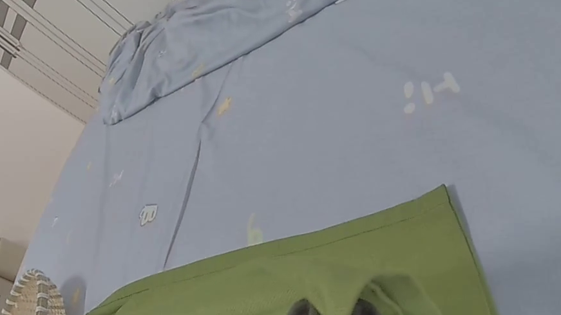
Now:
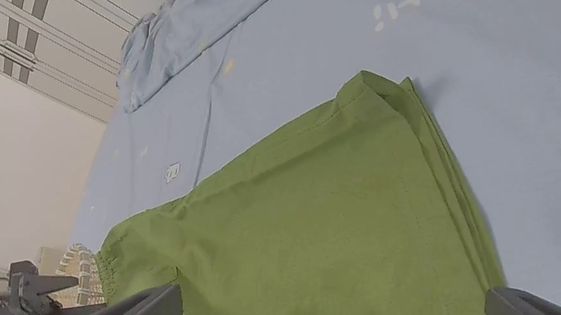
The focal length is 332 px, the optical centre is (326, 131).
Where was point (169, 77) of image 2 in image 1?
[155, 98]
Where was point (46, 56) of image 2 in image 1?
[32, 45]
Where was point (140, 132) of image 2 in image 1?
[118, 151]
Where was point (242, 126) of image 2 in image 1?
[234, 186]
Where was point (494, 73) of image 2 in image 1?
[545, 200]
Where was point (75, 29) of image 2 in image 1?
[65, 22]
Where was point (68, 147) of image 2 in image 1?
[41, 140]
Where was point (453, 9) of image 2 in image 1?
[498, 108]
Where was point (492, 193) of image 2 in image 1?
out of view
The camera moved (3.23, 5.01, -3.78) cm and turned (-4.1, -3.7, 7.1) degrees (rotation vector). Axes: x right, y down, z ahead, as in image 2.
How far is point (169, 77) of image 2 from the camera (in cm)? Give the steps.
Same point in image 1: (155, 98)
Lens distortion: too large to triangulate
Estimated depth ~ 74.3 cm
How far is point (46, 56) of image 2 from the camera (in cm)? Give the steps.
Same point in image 1: (32, 45)
Lens distortion: too large to triangulate
Estimated depth ~ 150.8 cm
